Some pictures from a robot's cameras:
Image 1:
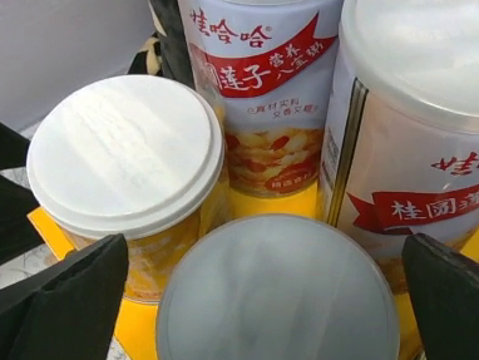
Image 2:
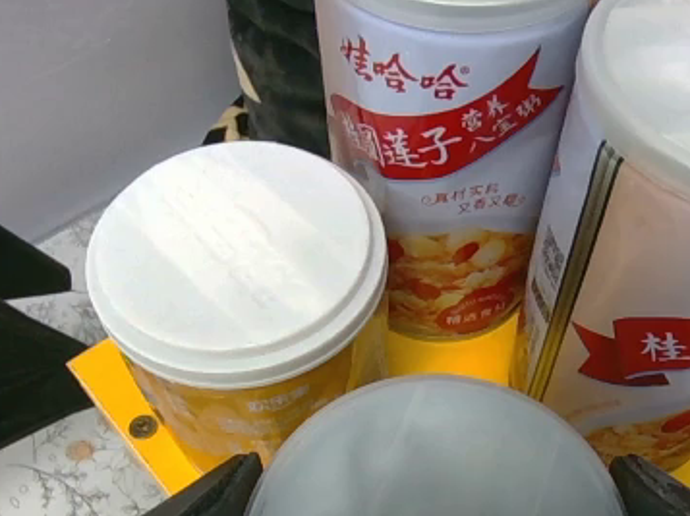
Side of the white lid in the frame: left.
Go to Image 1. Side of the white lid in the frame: left.
